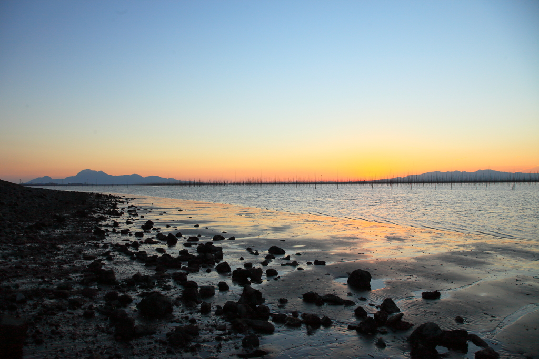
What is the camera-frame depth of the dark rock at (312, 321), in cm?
578.5
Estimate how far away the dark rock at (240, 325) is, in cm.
547.7
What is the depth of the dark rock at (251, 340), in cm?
495.3
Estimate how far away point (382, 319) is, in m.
5.805
